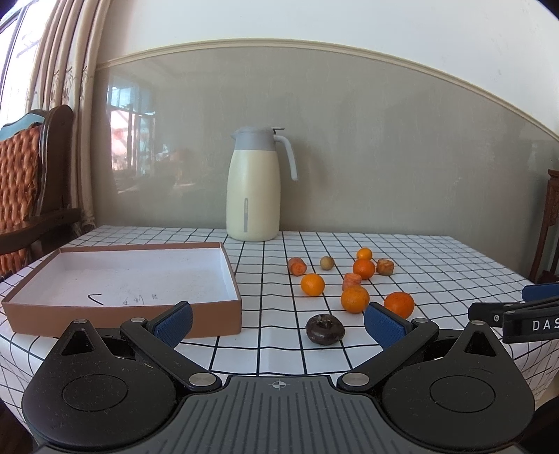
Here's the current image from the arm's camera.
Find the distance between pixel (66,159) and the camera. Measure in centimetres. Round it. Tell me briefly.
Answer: That's 59 centimetres.
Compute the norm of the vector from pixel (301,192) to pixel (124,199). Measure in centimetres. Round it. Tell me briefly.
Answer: Best guess: 55 centimetres.
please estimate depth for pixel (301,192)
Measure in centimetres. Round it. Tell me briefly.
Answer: Close to 73 centimetres.
